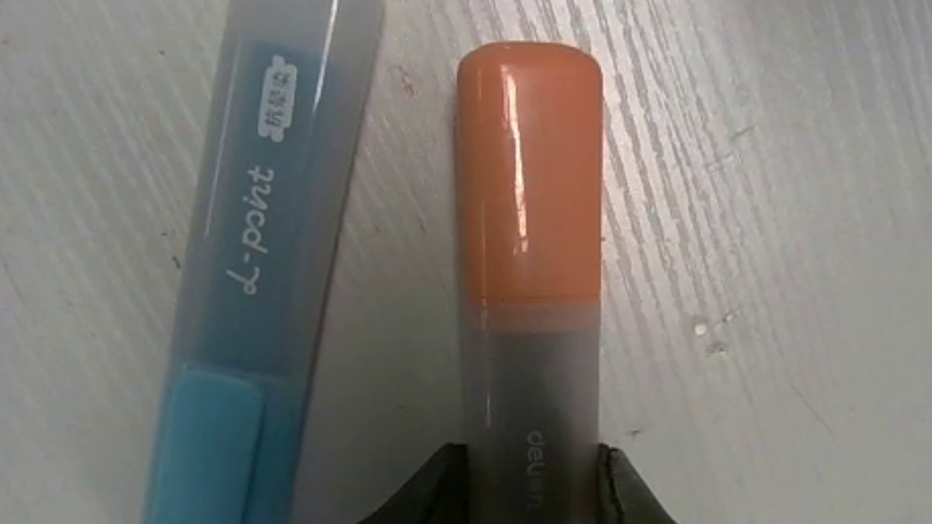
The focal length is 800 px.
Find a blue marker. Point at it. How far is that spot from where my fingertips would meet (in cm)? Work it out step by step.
Where the fingertips would meet: at (533, 466), depth ≈ 14.9 cm
Blue marker: at (303, 31), depth ≈ 13.0 cm
Forward = object depth − fingertip depth = 13.0 − 14.9 = -1.9 cm
Right of the fingertips ≈ -3.7 cm
Down from the fingertips ≈ -7.4 cm
Total distance = √(forward² + right² + down²) = √((-1.9)² + (-3.7)² + (-7.4)²) = 8.5 cm
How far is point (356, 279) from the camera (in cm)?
14.6
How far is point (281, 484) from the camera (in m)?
0.143
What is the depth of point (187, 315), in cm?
13.5
